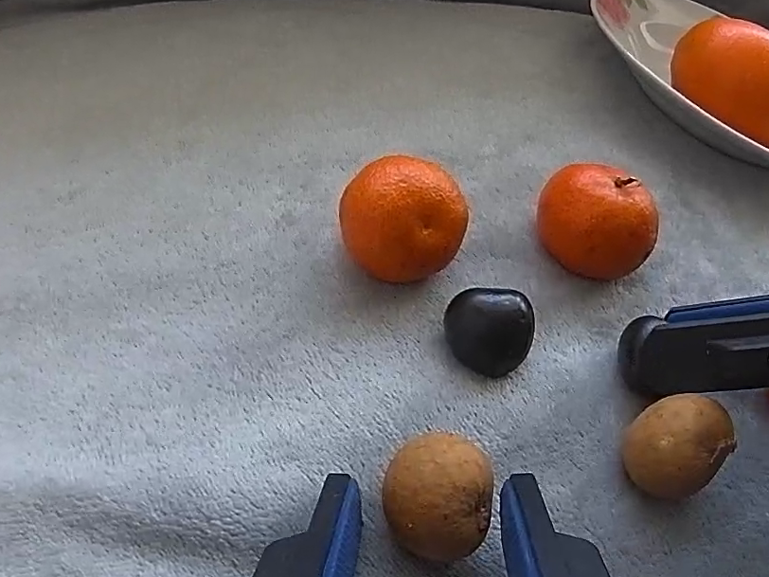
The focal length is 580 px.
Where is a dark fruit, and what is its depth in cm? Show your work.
Pixel: (487, 324)
Edges: (444, 333), (533, 333)
Size in pixels = 533 - 444 = 89 px
True size ≈ 2.4 cm
Depth = focal length × true size / size in pixels = 580 × 2.4 / 89 = 15.6 cm
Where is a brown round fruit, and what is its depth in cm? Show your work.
Pixel: (439, 478)
Edges: (437, 432), (437, 561)
Size in pixels = 561 - 432 = 129 px
True size ≈ 2.8 cm
Depth = focal length × true size / size in pixels = 580 × 2.8 / 129 = 12.6 cm
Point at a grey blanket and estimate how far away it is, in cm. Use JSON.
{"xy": [50, 341], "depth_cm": 13.7}
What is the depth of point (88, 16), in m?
0.24
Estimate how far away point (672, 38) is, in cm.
30.4
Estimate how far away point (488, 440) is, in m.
0.14
